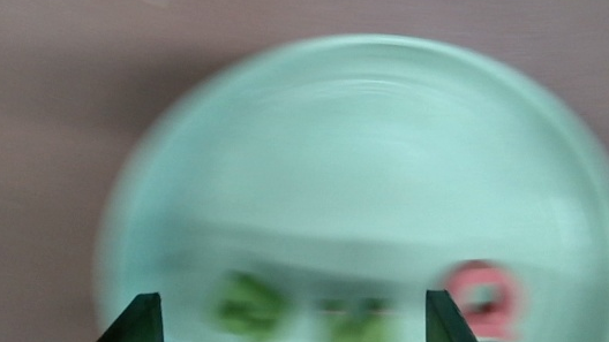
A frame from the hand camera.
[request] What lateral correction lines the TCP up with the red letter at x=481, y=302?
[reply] right 7.8 cm
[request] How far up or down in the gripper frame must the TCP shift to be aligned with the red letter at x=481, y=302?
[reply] down 1.3 cm
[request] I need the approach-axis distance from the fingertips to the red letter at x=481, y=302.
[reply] 2.1 cm
